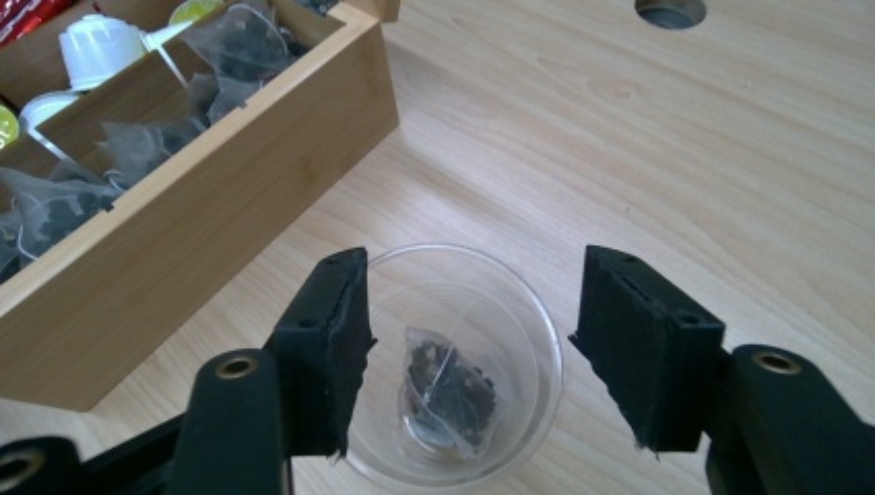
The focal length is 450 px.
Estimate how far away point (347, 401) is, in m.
0.080
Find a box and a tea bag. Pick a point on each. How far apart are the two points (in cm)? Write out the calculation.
Box: pixel (114, 289), depth ≈ 19.0 cm
Tea bag: pixel (448, 392), depth ≈ 19.4 cm
Difference across the image ≈ 14.9 cm
Depth difference = 19.4 − 19.0 = 0.4 cm
Total distance = √(difference across the image² + depth difference²) = √(14.9² + 0.4²) = 14.9 cm
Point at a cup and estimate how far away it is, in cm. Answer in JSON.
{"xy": [102, 46], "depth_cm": 23.4}
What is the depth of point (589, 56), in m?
0.307
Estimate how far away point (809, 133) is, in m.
0.264
